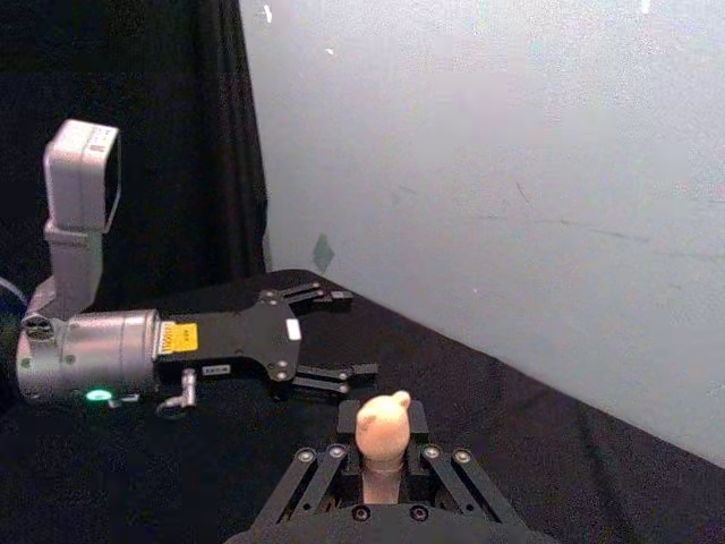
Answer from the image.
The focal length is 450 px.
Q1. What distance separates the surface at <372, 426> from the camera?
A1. about 5.3 in

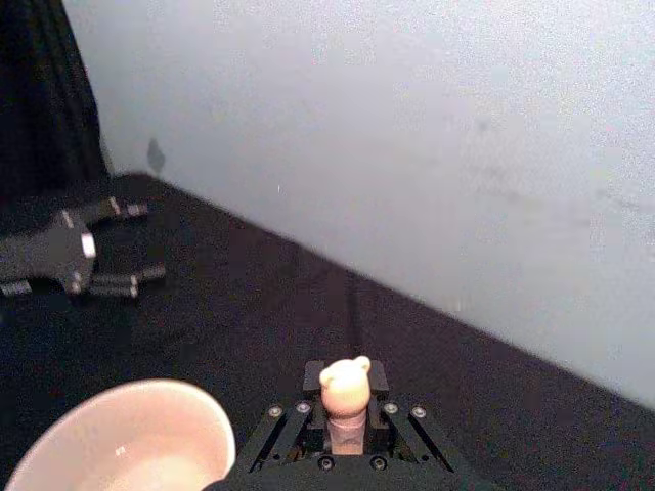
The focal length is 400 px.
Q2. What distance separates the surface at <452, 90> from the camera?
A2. about 14.6 in

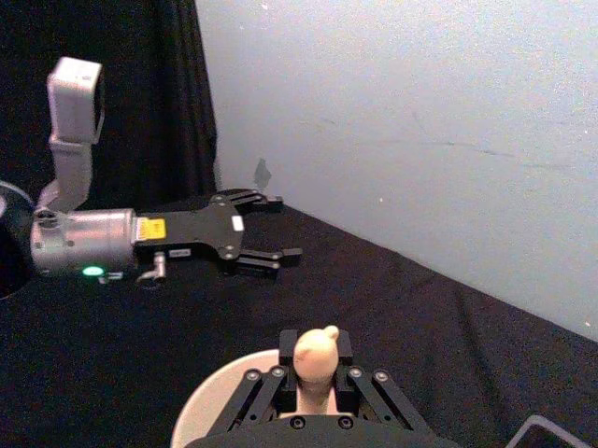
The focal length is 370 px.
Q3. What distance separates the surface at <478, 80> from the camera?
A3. about 16.2 in

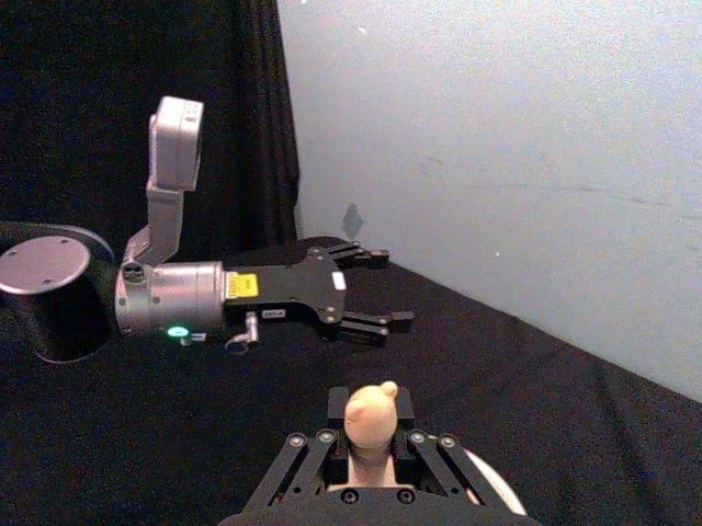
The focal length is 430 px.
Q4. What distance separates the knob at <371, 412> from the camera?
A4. about 5.2 in

